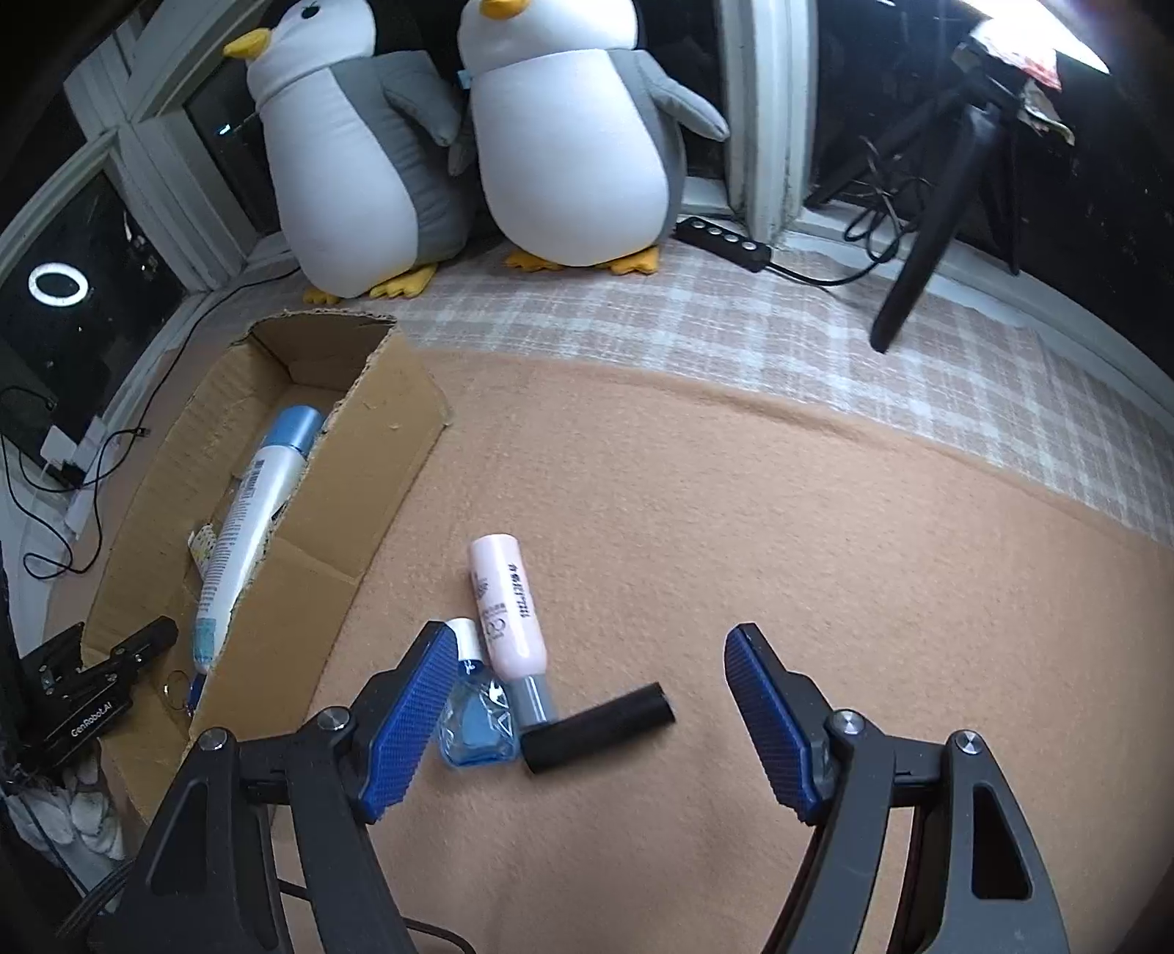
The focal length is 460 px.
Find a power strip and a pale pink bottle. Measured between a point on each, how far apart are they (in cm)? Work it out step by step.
Power strip: pixel (739, 249), depth ~ 24.5 cm
Pale pink bottle: pixel (511, 627), depth ~ 15.3 cm
Gap in the image plane ~ 24.1 cm
Depth gap = 24.5 - 15.3 = 9.2 cm
Straight-line distance = sqrt(gap in the image plane**2 + depth gap**2) = sqrt(24.1**2 + 9.2**2) = 25.8 cm
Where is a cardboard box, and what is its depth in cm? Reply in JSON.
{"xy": [348, 365], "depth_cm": 22.3}
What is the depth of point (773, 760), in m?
0.075
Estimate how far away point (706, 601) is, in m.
0.163
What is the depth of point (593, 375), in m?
0.220
